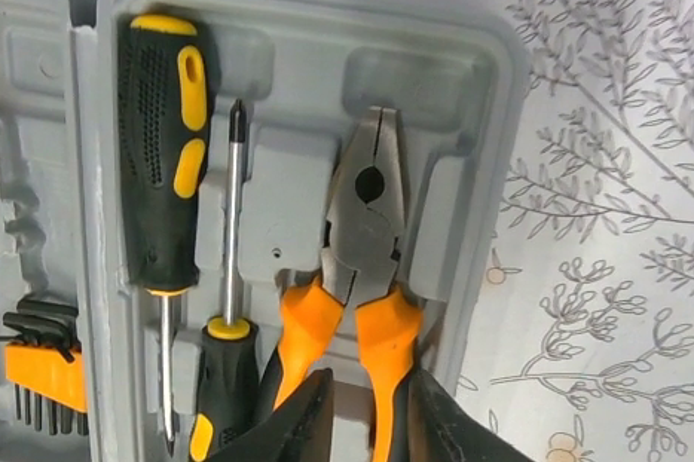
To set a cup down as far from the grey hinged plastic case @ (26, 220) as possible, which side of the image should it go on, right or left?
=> right
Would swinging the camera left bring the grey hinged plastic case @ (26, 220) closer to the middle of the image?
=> yes
